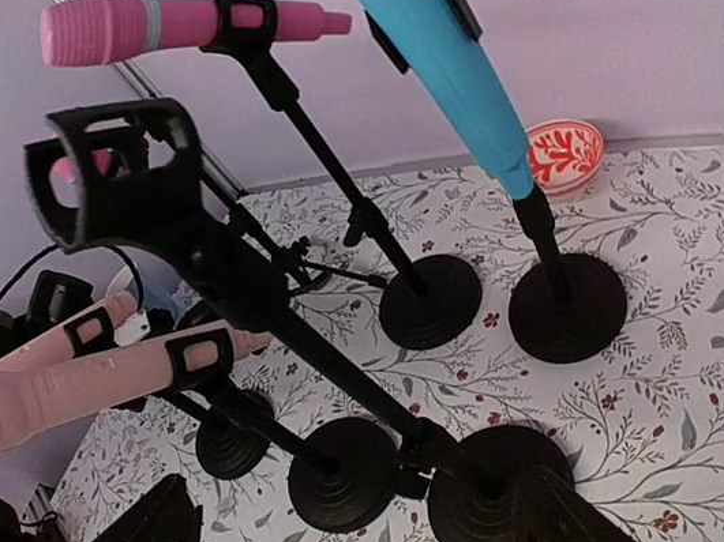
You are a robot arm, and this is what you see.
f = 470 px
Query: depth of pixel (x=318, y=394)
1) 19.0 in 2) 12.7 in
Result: 1
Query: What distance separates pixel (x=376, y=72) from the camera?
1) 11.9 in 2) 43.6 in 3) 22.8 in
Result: 3
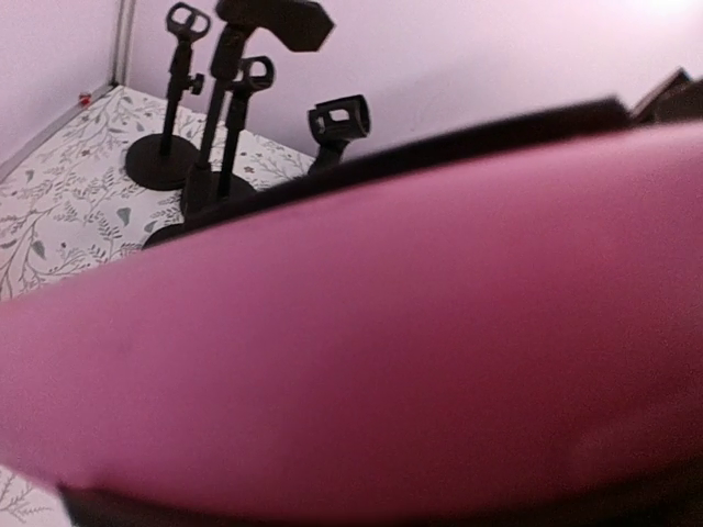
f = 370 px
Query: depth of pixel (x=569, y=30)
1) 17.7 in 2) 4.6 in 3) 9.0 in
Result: 1
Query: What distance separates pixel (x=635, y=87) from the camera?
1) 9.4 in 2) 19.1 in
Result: 2
